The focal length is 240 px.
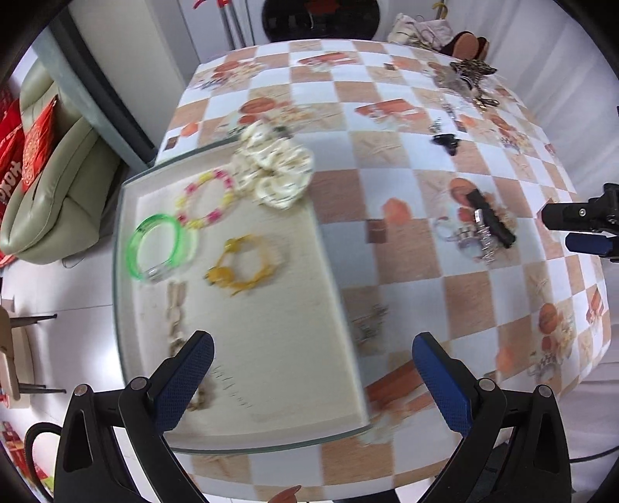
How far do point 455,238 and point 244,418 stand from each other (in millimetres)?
271

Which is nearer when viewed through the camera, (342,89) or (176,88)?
(342,89)

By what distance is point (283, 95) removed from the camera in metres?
0.284

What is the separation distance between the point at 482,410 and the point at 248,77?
1.542 ft

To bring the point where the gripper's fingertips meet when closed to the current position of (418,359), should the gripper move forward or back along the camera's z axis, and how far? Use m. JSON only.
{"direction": "back", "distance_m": 0.032}

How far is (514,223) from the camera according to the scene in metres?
0.225

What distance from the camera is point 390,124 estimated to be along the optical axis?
0.265m

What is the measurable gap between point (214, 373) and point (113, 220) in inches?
45.98

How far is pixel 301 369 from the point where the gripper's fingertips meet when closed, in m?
0.078

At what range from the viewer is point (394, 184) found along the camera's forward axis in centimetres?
23.8

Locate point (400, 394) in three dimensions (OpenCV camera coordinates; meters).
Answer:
(0.079, 0.116, 0.181)

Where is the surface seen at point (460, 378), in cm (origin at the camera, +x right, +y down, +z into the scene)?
(5.4, 4.1, 6.7)

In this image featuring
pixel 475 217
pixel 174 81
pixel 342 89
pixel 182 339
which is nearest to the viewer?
pixel 182 339

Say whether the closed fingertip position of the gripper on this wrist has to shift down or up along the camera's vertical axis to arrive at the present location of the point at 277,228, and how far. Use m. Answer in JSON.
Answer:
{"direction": "up", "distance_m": 0.068}

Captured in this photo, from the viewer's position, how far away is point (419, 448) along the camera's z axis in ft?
0.526

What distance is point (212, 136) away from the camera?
265 millimetres

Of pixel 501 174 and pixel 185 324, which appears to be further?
pixel 501 174

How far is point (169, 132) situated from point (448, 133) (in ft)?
1.356

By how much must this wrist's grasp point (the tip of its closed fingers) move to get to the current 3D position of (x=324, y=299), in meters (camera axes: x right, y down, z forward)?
(0.011, -0.005, 0.073)

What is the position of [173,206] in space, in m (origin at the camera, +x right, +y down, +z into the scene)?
(-0.158, -0.067, 0.233)

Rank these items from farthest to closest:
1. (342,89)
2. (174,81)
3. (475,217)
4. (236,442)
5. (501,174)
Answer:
(174,81) > (342,89) > (501,174) > (475,217) > (236,442)

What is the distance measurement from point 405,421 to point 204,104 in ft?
1.599

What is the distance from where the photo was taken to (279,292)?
20.5 centimetres

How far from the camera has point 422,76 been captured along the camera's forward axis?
12.04 inches

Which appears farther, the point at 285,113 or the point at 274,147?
the point at 285,113

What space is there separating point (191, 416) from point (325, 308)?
16.8 centimetres

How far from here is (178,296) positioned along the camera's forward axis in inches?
7.98
